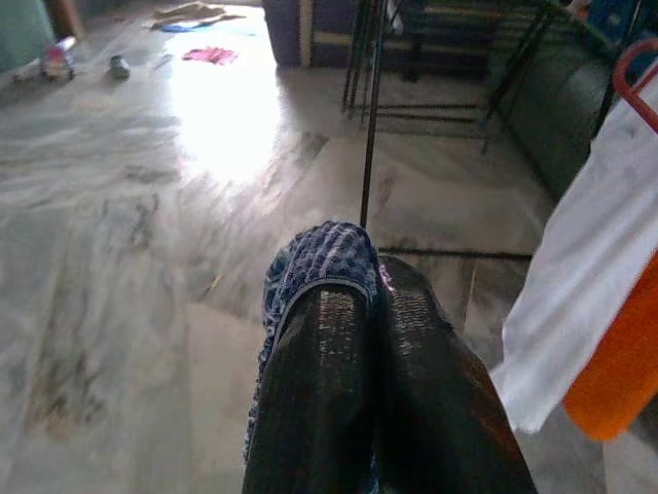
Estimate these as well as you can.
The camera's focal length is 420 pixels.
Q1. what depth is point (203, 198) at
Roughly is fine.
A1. ~114 centimetres

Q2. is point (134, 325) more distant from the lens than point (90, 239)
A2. nope

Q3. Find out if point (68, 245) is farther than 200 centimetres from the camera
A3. nope

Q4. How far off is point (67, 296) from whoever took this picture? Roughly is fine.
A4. ~89 centimetres

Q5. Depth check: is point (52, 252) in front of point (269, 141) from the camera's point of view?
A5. yep

